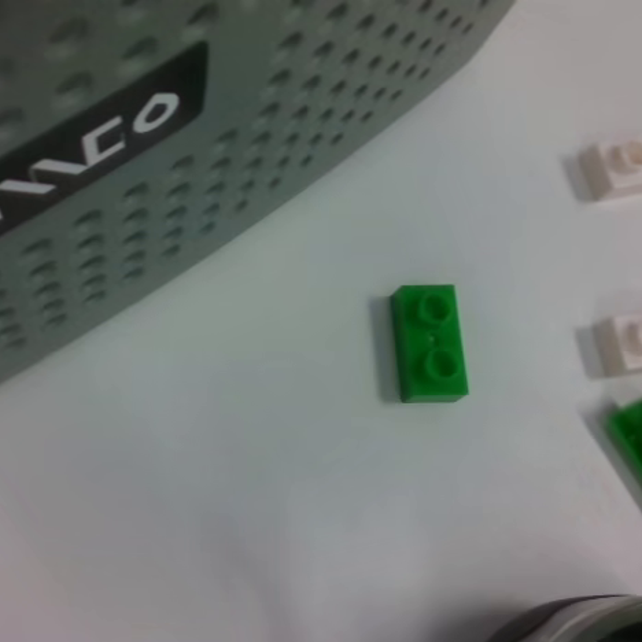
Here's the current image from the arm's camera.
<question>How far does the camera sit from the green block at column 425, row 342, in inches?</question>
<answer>Roughly 9 inches</answer>
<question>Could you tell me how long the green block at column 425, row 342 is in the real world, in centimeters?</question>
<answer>Roughly 3 centimeters</answer>
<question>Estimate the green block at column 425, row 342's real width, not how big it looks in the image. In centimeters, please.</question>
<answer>Roughly 2 centimeters</answer>
